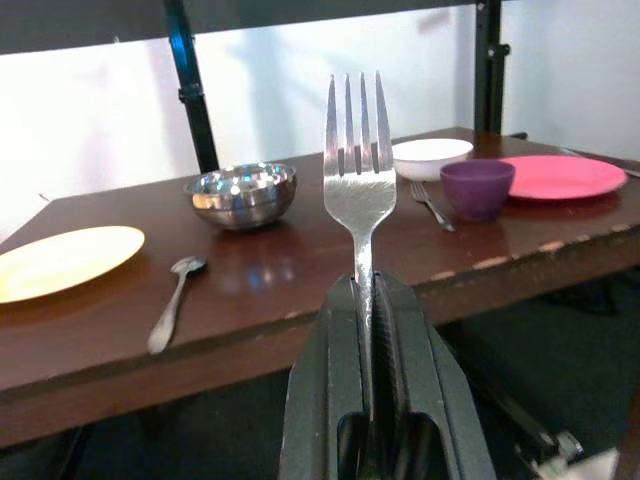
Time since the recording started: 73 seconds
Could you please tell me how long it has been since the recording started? 73 seconds
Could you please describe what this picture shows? A dark gripper holds a silver fork upright in front of a brown table set with plates, bowls and cutlery.
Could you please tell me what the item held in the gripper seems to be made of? Shiny metal
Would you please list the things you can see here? There are forks, a spoon, a shiny bowl, a white bowl, a purple cup or bowl, a pink plate, a pale yellow plate and a brown table.
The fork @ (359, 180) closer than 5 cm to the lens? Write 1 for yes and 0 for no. 0
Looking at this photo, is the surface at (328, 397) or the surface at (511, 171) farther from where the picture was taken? the surface at (511, 171)
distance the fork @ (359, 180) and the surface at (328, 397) about 7.3 cm
